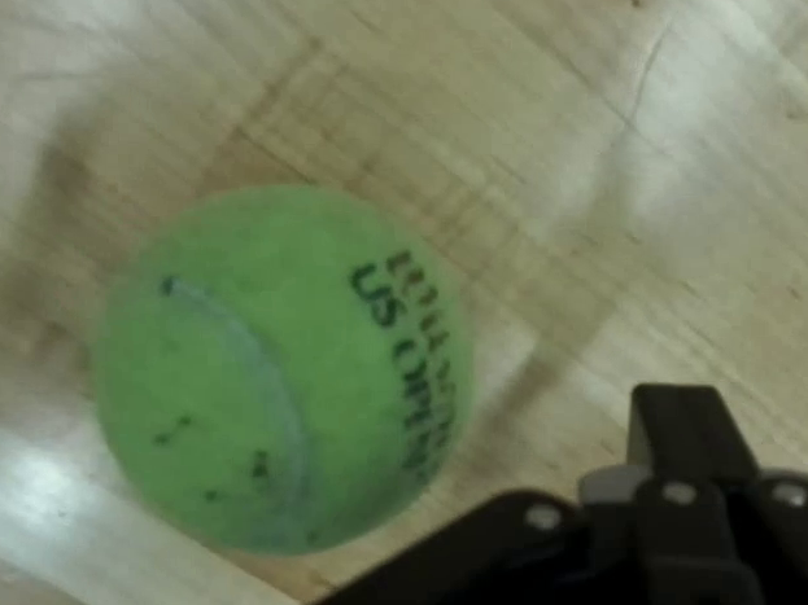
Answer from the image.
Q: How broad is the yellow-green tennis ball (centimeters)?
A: 6.0
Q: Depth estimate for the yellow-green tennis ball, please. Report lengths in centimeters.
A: 14.1
